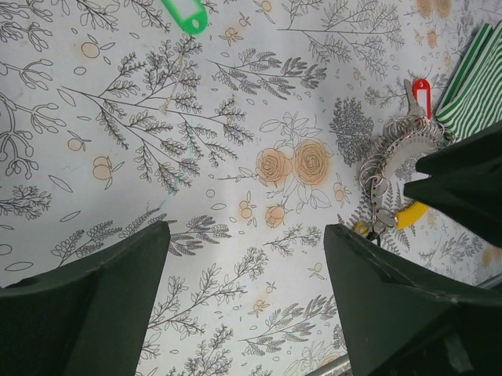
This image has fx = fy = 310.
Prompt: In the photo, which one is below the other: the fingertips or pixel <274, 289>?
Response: pixel <274, 289>

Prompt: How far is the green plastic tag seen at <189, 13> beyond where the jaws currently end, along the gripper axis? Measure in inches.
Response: 5.4 in

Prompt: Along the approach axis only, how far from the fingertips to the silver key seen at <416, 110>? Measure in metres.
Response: 0.202 m

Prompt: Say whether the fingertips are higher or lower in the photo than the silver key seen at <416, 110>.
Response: lower

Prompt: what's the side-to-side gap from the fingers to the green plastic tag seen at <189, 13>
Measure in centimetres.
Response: left by 3.8 cm

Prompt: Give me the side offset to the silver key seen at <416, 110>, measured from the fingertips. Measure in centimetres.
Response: right by 18.5 cm

